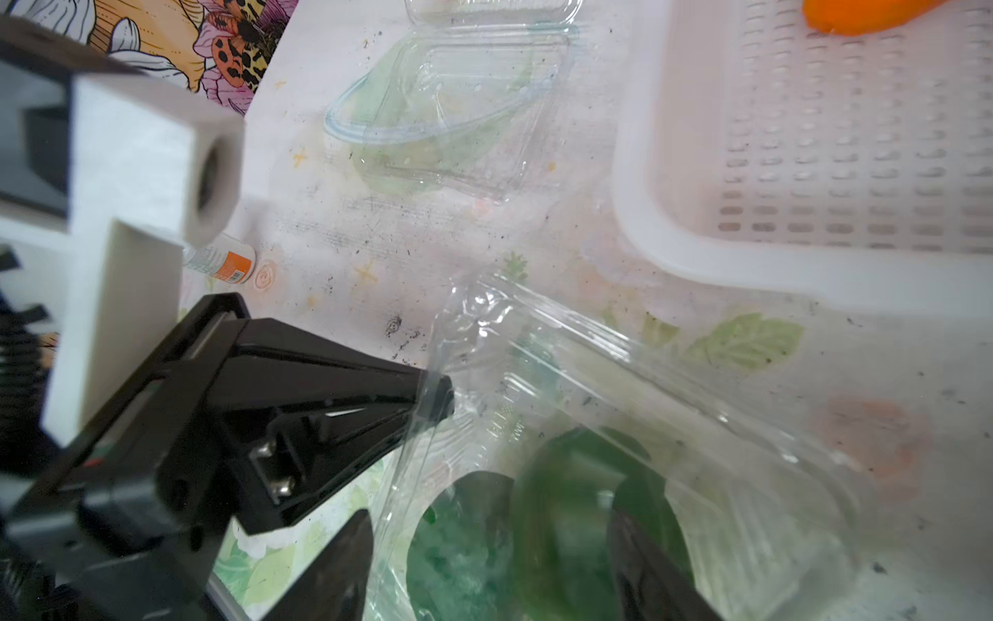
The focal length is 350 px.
<question>What sign is the container seen at (808, 143)'s horizontal offset from centre if rightward counts as positive, positive or negative?
A. negative
B. positive</question>
<answer>B</answer>
<question>If the gripper is at the image centre, which way, right or left, must it move in the image to get away from the container seen at (808, 143)?
A. left
B. right</question>
<answer>A</answer>
<question>Using clock directions with 12 straight ahead, is the bottle seen at (225, 260) nearer 9 o'clock or 3 o'clock for someone in front of the camera facing it?
A. 9 o'clock
B. 3 o'clock</question>
<answer>B</answer>
<question>Would lifting the bottle seen at (225, 260) straight up in the picture leave it on the right side of the image?
A. yes
B. no</question>
<answer>B</answer>
